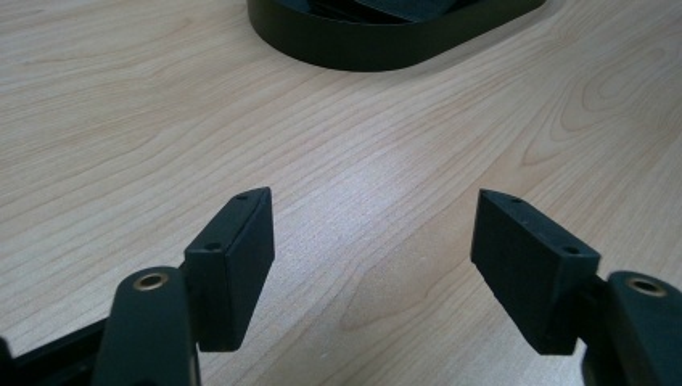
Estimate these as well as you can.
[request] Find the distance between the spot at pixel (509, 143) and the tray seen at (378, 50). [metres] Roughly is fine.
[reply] Approximately 0.09 m
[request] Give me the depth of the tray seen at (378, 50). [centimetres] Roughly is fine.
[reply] Approximately 21 cm
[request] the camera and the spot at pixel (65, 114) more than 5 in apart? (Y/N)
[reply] Y
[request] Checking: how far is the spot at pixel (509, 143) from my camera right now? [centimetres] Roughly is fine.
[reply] Approximately 19 cm
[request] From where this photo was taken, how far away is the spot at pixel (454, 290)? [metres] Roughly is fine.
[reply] Approximately 0.14 m
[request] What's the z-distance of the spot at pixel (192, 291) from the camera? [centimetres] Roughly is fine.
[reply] Approximately 7 cm
